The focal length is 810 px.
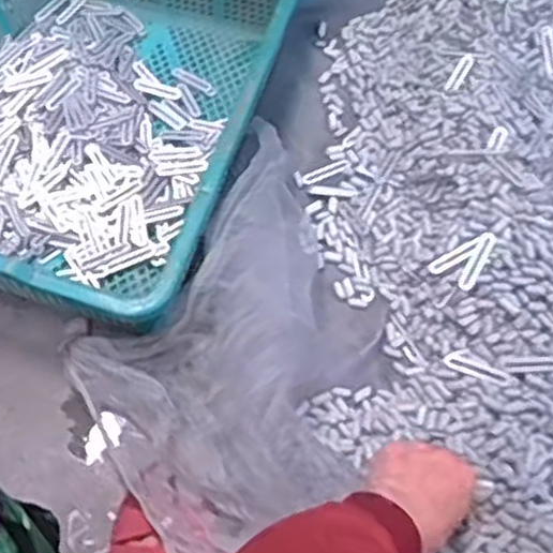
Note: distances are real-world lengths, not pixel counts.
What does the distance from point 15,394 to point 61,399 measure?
0.160 feet

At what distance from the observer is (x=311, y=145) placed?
95.3 cm

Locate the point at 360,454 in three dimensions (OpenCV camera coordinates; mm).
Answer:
(74, 159, 763)

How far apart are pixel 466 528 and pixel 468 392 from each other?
0.122m

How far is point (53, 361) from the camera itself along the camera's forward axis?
81.2 centimetres

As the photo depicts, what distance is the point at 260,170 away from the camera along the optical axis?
2.722 ft

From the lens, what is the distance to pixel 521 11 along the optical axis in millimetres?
991

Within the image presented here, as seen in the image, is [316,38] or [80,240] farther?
[316,38]

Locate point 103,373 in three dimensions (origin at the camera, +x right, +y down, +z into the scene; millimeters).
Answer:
(-163, 91, 765)

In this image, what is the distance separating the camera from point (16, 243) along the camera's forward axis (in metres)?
0.850

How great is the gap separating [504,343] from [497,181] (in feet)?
0.536

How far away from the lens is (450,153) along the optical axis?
87.5 centimetres

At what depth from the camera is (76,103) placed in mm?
917

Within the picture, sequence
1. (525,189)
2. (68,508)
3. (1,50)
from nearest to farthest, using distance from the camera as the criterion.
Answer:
(68,508) → (525,189) → (1,50)

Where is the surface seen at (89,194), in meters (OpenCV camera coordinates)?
(-0.206, -0.090, 0.875)

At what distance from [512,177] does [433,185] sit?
0.257 ft

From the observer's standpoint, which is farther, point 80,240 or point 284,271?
point 80,240

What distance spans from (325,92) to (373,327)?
1.023ft

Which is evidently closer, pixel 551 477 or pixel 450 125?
pixel 551 477

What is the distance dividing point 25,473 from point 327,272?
0.363 metres

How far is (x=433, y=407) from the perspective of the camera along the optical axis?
30.87 inches

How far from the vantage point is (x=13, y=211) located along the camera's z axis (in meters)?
0.860

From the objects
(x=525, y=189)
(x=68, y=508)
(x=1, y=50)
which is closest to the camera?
(x=68, y=508)
